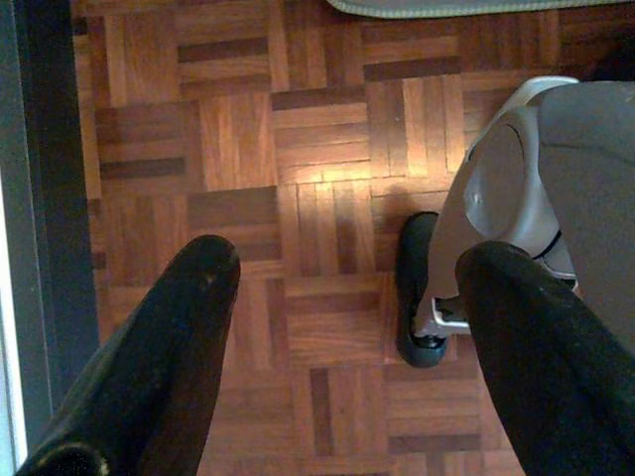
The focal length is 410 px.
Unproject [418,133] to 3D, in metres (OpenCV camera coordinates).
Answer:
(0.134, -0.141, 0.554)

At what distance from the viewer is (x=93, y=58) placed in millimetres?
576

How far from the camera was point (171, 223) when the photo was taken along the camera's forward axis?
58.1 centimetres

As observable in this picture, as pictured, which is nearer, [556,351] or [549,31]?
[556,351]

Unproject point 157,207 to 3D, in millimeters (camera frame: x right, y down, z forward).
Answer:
(-234, -41, 581)

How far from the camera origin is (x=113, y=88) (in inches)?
22.71

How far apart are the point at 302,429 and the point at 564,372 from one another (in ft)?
1.92

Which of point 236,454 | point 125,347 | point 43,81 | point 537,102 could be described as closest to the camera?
point 125,347

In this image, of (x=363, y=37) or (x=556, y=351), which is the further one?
(x=363, y=37)

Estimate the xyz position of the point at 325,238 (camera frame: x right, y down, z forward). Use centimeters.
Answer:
(0.8, 0.3, 57.1)

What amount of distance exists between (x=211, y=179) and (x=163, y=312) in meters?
0.53

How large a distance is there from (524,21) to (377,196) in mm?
299

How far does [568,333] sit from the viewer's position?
0.213ft

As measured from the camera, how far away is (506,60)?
538 mm

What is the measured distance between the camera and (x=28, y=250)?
470mm

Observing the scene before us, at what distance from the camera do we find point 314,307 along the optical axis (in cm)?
57.6

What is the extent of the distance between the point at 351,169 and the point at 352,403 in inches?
13.08

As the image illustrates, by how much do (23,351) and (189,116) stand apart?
0.36 m

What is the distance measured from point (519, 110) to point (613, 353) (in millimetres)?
178

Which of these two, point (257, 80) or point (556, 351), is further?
point (257, 80)

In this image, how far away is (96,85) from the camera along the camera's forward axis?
0.58 metres

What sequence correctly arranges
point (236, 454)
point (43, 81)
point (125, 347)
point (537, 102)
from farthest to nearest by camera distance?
point (236, 454), point (43, 81), point (537, 102), point (125, 347)

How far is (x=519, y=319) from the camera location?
7.5cm
